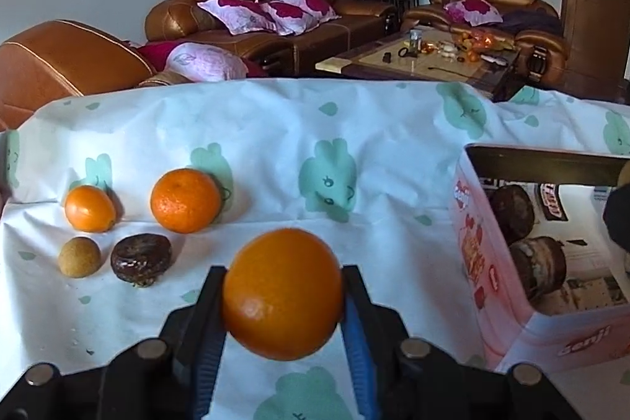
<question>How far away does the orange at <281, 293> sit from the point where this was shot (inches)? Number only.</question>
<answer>3.8</answer>
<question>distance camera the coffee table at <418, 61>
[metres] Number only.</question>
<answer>1.670</answer>
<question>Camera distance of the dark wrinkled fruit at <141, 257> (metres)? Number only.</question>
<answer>0.204</answer>
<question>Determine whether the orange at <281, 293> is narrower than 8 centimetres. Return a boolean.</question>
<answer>true</answer>
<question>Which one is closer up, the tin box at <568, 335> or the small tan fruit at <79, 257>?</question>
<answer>tin box</answer>
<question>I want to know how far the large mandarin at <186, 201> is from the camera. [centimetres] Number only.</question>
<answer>24.1</answer>
